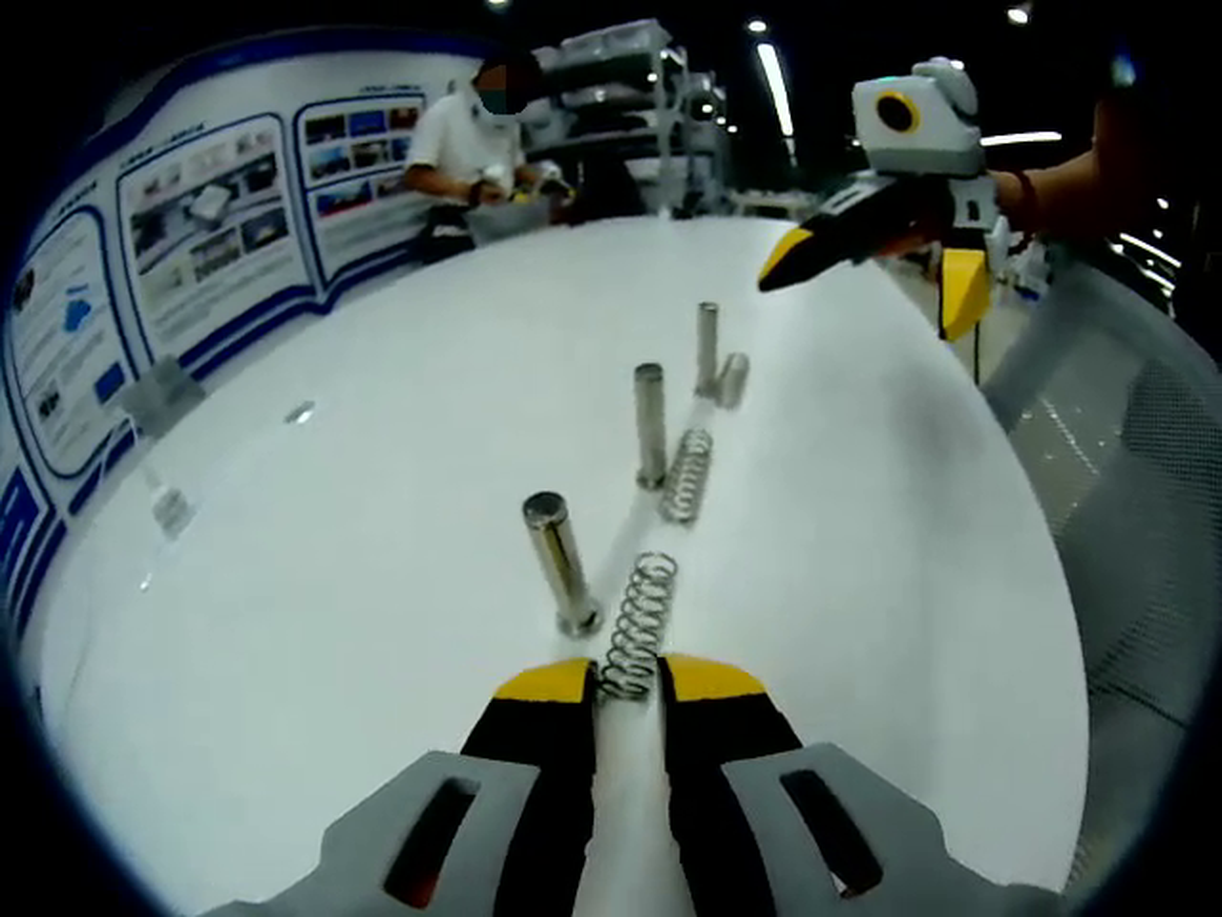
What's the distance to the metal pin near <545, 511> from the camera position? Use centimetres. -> 10.1cm
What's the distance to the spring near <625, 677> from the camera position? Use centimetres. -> 11.6cm
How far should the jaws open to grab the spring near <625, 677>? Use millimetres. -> 17mm
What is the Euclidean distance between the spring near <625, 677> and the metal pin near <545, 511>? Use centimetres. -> 6.1cm
